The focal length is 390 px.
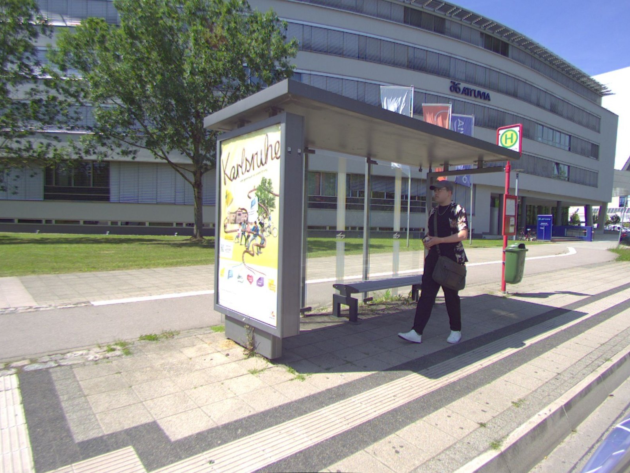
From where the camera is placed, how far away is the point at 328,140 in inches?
197

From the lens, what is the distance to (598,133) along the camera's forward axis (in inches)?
1867

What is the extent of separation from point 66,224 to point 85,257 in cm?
1917

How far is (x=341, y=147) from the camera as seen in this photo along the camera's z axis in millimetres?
5505

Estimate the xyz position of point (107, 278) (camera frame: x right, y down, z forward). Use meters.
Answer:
(-3.94, 0.77, 7.42)

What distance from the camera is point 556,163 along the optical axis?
4129 cm

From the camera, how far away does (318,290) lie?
7.02 meters

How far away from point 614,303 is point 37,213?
3015cm

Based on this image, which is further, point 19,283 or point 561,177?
point 561,177

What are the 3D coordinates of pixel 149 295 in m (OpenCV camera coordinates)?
(-2.59, 0.88, 6.10)

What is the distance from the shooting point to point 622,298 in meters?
7.25

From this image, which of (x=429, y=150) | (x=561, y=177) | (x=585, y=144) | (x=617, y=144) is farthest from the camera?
(x=617, y=144)

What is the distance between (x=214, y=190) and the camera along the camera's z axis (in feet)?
88.2

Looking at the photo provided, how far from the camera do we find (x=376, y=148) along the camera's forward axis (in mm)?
5567

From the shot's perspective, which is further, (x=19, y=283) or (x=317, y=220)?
(x=317, y=220)

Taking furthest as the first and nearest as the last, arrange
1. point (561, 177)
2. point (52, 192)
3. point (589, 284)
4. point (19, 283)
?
point (561, 177), point (52, 192), point (589, 284), point (19, 283)

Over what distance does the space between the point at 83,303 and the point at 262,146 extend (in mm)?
3722

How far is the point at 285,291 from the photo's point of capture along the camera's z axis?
690cm

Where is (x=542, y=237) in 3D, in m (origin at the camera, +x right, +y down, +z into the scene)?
(17.64, 0.08, 30.31)

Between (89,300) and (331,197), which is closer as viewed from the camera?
(89,300)

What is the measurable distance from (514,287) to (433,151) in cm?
392

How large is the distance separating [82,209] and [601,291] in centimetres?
2780

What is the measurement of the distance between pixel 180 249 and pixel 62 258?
3.54 m
